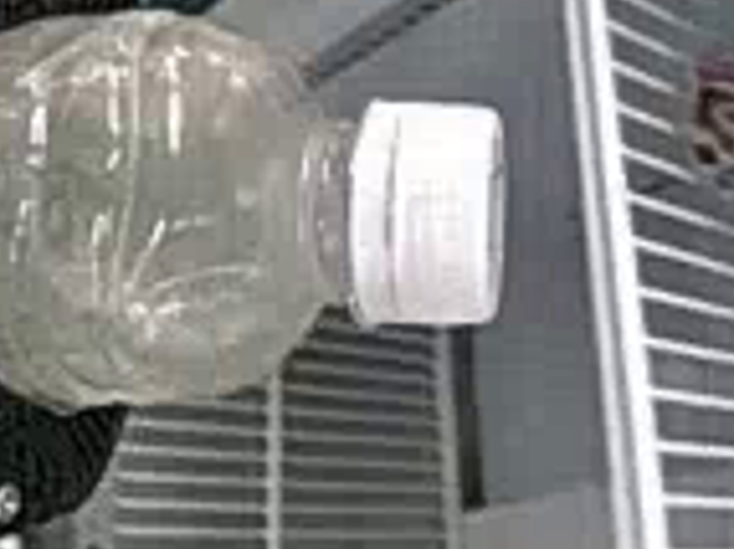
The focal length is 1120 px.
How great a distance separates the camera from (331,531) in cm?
79.9

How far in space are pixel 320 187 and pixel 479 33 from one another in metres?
0.409

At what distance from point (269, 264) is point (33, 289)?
2.8 centimetres

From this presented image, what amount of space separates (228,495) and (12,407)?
0.621 meters

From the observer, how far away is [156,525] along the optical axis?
2.390ft

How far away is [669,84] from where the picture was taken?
0.409 meters

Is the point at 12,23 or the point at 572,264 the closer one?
the point at 12,23

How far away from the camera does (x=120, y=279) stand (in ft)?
0.457

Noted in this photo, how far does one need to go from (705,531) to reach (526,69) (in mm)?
300

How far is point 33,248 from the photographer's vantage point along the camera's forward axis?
0.446 ft

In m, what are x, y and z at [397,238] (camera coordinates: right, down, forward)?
(0.004, -0.005, 0.143)

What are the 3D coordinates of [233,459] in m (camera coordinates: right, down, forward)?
(-0.086, 0.122, 0.768)

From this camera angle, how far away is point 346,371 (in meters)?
0.839

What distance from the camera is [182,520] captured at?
2.423 feet

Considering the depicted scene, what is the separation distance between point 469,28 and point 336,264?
40.2 centimetres

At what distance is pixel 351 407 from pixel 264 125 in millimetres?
699

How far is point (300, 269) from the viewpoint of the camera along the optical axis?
14.8 centimetres

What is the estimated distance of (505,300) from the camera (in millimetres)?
879

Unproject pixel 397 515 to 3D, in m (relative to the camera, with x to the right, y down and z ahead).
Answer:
(0.025, 0.176, 0.836)
